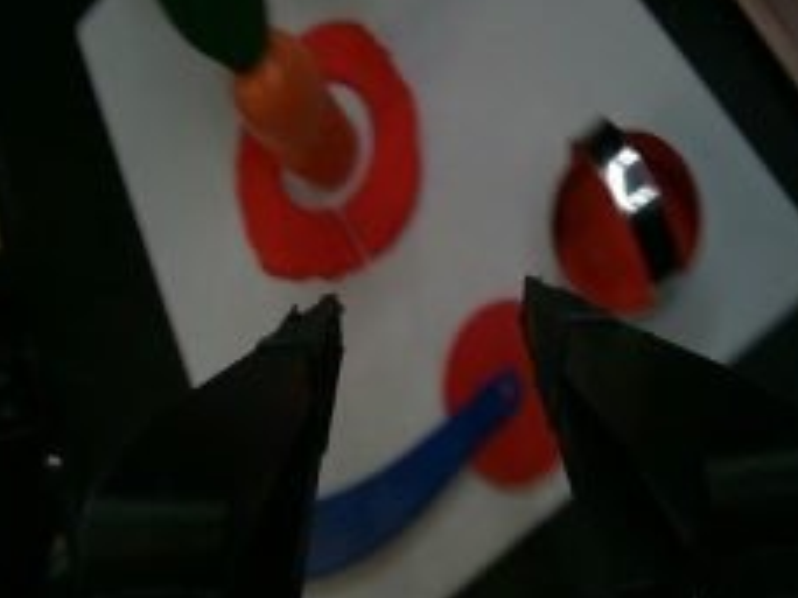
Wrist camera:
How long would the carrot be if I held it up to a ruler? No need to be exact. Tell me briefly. Lengthwise, the carrot comes in at around 0.07 m.
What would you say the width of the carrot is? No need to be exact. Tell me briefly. The carrot measures 0.04 m across.
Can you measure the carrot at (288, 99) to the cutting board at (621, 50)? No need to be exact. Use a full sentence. The straight-line distance between the carrot and the cutting board is 0.16 m.
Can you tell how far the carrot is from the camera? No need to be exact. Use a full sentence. Along the camera's viewing axis, the carrot is 0.24 m out.
